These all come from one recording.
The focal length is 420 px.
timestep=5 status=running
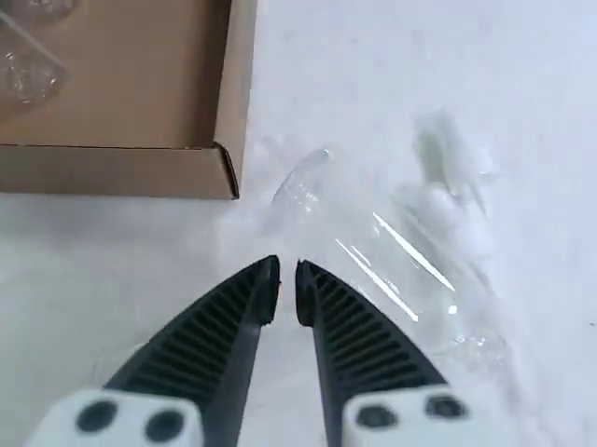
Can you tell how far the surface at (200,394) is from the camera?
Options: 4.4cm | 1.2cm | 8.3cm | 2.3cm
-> 8.3cm
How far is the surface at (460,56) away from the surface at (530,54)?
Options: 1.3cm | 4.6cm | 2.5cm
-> 4.6cm
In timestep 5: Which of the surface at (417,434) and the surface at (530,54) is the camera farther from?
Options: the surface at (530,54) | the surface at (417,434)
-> the surface at (530,54)
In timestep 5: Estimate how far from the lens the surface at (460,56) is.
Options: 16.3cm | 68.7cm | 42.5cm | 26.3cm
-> 26.3cm
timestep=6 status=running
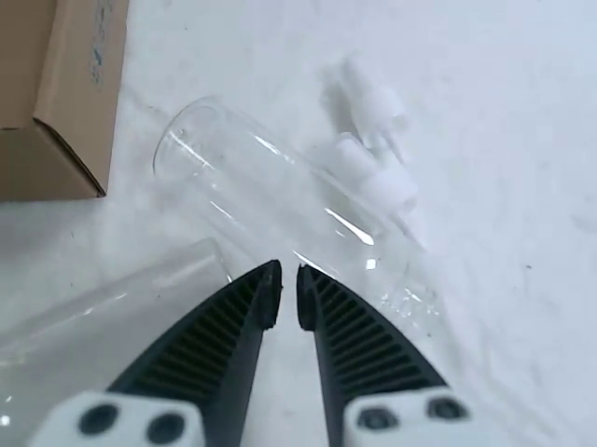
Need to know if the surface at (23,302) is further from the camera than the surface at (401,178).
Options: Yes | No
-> No
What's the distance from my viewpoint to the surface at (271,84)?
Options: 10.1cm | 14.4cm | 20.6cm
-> 20.6cm
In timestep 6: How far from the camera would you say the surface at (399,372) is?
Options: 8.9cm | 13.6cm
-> 8.9cm
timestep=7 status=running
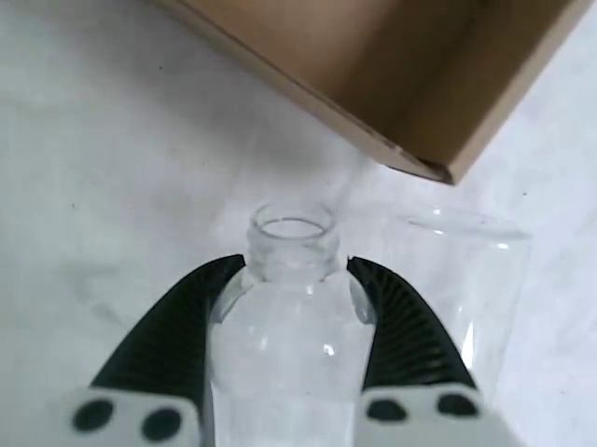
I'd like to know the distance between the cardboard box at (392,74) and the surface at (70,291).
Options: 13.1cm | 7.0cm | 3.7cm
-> 13.1cm
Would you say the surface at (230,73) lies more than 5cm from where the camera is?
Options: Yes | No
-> Yes
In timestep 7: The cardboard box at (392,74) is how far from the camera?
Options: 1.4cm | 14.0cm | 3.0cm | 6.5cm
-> 14.0cm
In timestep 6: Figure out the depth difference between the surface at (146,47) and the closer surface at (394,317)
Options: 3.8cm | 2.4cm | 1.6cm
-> 3.8cm
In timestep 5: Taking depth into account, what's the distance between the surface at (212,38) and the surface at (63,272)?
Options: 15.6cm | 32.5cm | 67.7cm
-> 15.6cm
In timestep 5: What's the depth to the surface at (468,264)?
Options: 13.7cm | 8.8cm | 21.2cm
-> 21.2cm
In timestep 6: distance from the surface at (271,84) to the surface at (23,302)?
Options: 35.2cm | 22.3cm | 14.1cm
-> 14.1cm
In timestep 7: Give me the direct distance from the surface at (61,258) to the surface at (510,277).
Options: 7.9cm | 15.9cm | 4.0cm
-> 15.9cm
